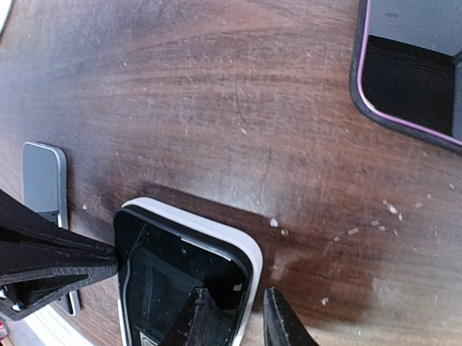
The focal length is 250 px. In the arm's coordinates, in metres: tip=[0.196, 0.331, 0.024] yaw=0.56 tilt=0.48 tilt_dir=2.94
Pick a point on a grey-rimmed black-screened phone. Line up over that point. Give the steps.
Grey-rimmed black-screened phone: pixel (44, 161)
Going straight down, the gripper lands at: (238, 302)
Offset right in the image: about -0.152 m
Offset up in the image: about 0.059 m
Image right, in the arm's axes = (cos(yaw), sin(yaw)) = (cos(0.56), sin(0.56)) = (0.847, 0.531)
Image up, in the arm's axes = (-sin(yaw), cos(yaw)) = (-0.531, 0.847)
Move = offset right * image right + offset up * image up = -0.152 * (0.847, 0.531) + 0.059 * (-0.531, 0.847) = (-0.160, -0.031) m
Goal = tip + move = (0.196, 0.331) + (-0.160, -0.031) = (0.036, 0.300) m
Distance to move = sqrt((-0.160)^2 + (-0.031)^2) = 0.163 m
Lined up to begin with (within 0.02 m)? 0.163 >= 0.02, so no
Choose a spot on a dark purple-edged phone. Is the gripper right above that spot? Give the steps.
Dark purple-edged phone: pixel (406, 73)
Going straight down, the gripper lands at: (238, 302)
Offset right in the image: about 0.062 m
Offset up in the image: about 0.089 m
Image right, in the arm's axes = (cos(yaw), sin(yaw)) = (cos(0.56), sin(0.56)) = (0.847, 0.531)
Image up, in the arm's axes = (-sin(yaw), cos(yaw)) = (-0.531, 0.847)
Move = offset right * image right + offset up * image up = 0.062 * (0.847, 0.531) + 0.089 * (-0.531, 0.847) = (0.005, 0.108) m
Goal = tip + move = (0.196, 0.331) + (0.005, 0.108) = (0.201, 0.439) m
Distance to move = sqrt(0.005^2 + 0.108^2) = 0.108 m
Lined up (within 0.02 m)? 0.108 >= 0.02, so no
